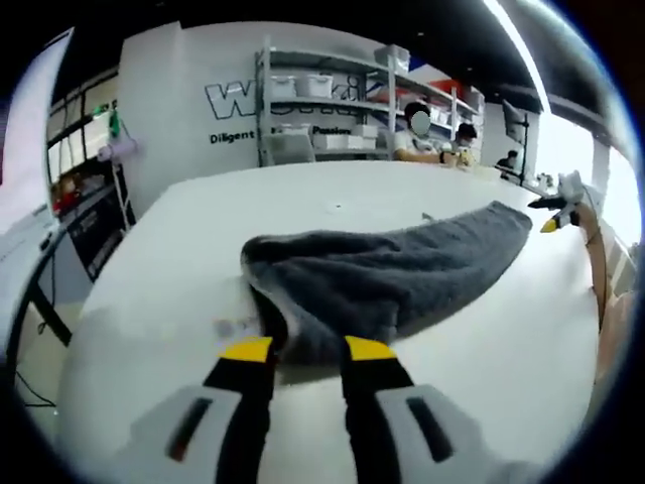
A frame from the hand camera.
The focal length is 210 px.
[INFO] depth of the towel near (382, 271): 19.6 centimeters
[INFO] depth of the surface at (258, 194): 53.0 centimeters
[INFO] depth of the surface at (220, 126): 192.8 centimeters
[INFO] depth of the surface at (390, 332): 15.1 centimeters
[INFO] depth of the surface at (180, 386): 11.8 centimeters
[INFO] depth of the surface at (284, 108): 216.2 centimeters
